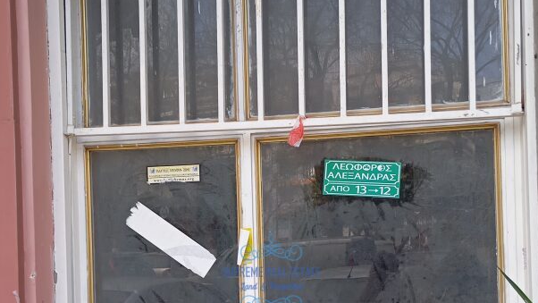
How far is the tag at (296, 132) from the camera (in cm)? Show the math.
Edges: (301, 117), (292, 147)
Actual size ≈ 13.4 cm
Apparent size = sqrt((301 - 292)^2 + (147 - 117)^2) = 31 px
Focal length ≈ 720 px
Depth = focal length * actual size / apparent size = 720 * 13.4 / 31 = 311.2 cm
